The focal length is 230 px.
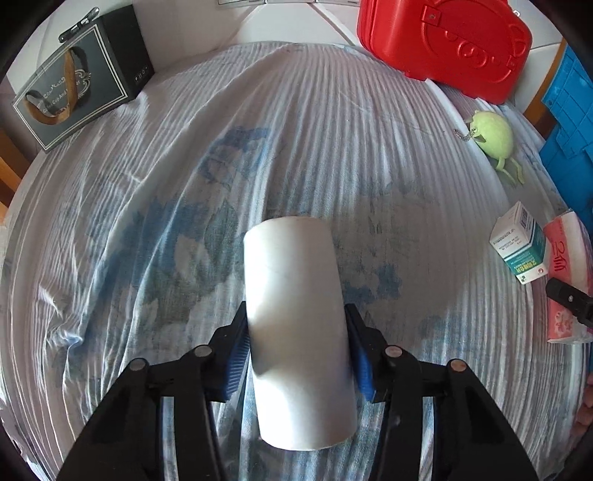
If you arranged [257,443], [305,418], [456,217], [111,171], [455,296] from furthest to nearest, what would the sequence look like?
[111,171]
[456,217]
[455,296]
[257,443]
[305,418]

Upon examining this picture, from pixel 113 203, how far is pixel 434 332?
0.28 metres

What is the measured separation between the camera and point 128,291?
12.4 cm

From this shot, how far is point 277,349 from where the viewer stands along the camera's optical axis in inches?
3.39

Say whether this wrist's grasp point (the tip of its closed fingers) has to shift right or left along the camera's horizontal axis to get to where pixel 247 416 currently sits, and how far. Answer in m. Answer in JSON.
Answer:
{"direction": "left", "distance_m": 0.027}

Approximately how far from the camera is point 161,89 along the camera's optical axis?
0.23 metres

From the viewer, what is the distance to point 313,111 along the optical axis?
19.3 centimetres

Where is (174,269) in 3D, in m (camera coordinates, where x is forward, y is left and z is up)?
(0.133, 0.079, -0.012)

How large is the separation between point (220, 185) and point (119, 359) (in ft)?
0.48

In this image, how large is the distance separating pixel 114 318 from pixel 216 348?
10.4 cm

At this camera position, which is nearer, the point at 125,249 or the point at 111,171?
the point at 125,249

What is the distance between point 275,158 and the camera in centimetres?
16.7

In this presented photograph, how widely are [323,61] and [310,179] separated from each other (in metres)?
0.25

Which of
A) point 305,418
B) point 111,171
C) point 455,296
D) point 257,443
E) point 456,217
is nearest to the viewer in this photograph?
point 305,418

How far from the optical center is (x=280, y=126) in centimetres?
18.3

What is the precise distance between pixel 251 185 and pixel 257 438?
0.549 feet

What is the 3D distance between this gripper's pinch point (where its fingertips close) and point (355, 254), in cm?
5.0

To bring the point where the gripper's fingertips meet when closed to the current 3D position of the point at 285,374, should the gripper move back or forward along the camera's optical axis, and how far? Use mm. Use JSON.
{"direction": "back", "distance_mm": 49}

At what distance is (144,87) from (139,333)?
38.8 cm

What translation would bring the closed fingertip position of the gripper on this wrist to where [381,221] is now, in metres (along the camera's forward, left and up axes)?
(0.017, -0.060, 0.055)

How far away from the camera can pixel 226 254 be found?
13.8 cm

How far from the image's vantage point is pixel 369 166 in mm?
166

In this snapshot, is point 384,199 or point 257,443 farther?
point 384,199

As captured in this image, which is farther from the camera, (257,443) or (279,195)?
(279,195)

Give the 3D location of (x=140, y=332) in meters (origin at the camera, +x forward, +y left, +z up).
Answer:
(0.116, 0.101, -0.054)

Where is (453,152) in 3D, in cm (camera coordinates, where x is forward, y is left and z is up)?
(18.0, -16.6, 10.3)

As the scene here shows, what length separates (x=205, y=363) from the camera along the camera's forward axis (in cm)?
7.0
